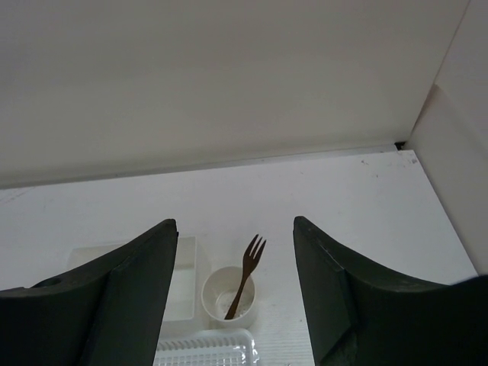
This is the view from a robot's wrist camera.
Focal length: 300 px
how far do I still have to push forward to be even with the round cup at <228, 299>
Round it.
about 9 centimetres
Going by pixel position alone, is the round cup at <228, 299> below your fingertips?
yes
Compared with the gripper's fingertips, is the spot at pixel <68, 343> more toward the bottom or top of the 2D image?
bottom
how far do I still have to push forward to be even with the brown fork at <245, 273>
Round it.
about 9 centimetres
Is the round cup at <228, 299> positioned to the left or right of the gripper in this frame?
left
